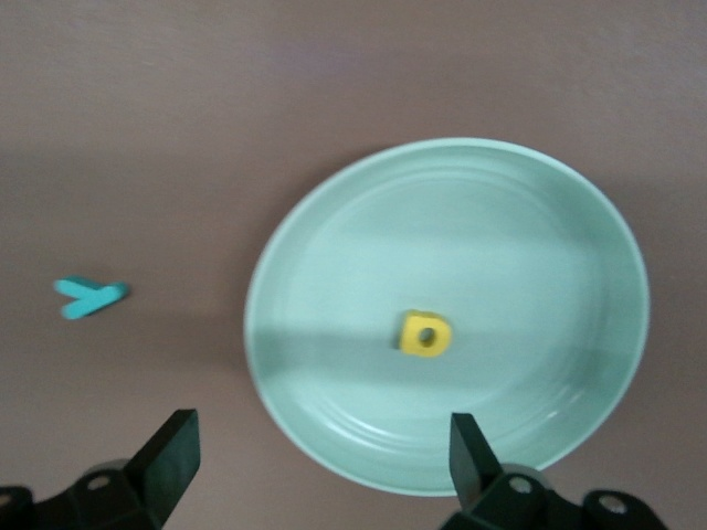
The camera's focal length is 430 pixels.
does the gripper need to shift left to line up with the green plate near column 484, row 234
Yes or no? Answer: No
How far must the end effector move forward until its tips are level with the green plate? Give it in inches. Answer: 2.3
If I want the jaws centered on the green plate vertically in the wrist view, how far up or down do I go? Give it in inches. Answer: 2.7 up
